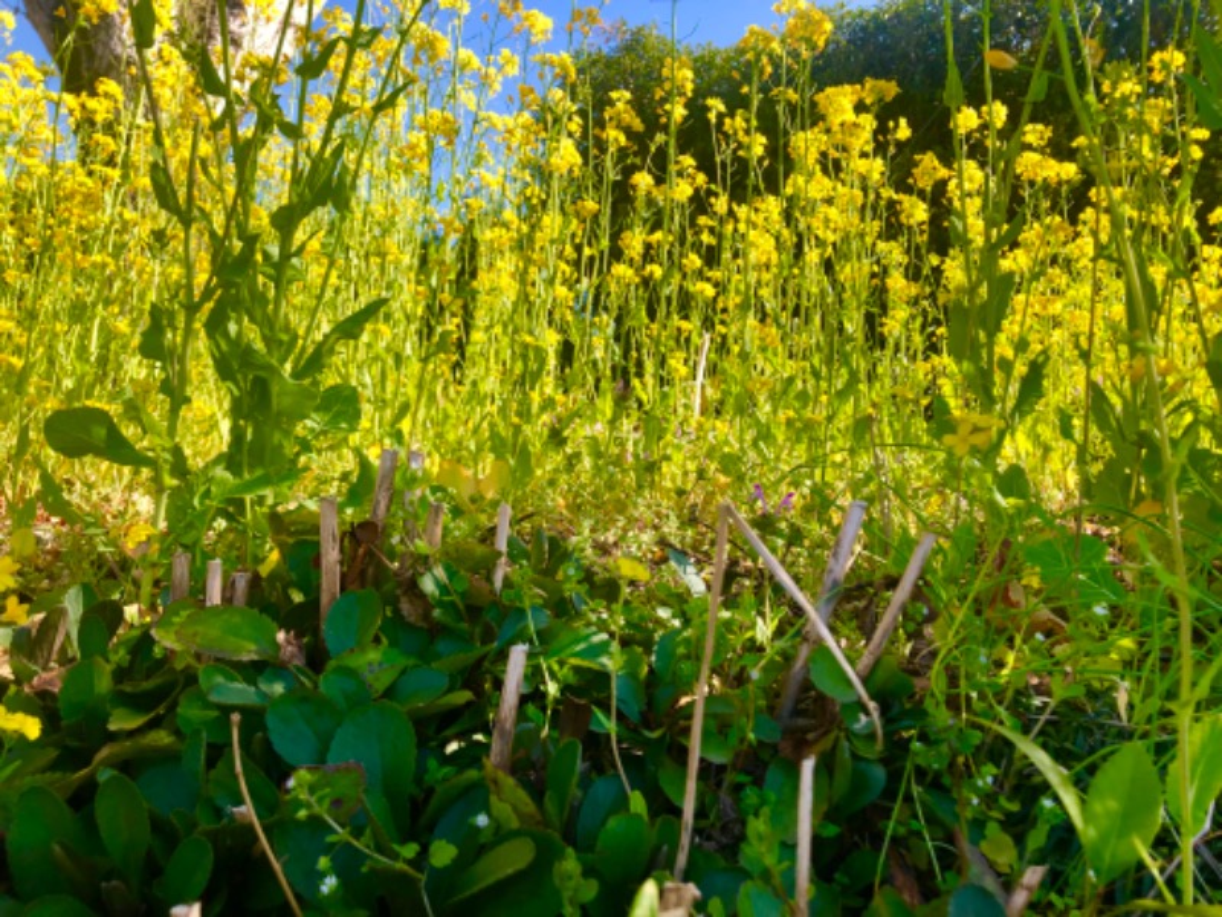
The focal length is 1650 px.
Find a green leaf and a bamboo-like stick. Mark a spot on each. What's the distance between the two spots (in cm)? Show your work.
Green leaf: at (1121, 812), depth: about 82.0 cm
Bamboo-like stick: at (700, 696), depth: about 87.5 cm
Gap across the image: about 21.3 cm
Depth gap = 87.5 - 82.0 = 5.5 cm
Straight-line distance = sqrt(gap across the image^2 + depth gap^2) = sqrt(21.3^2 + 5.5^2) = 22.0 cm
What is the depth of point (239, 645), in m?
1.08
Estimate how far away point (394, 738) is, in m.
0.99
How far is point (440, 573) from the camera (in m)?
1.16
